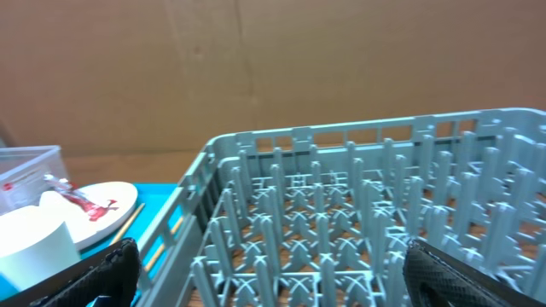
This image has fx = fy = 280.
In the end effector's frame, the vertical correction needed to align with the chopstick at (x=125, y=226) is 8.2 inches down.
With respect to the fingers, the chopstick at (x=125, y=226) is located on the left.
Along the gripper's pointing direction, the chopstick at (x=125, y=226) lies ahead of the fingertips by 10.4 inches.
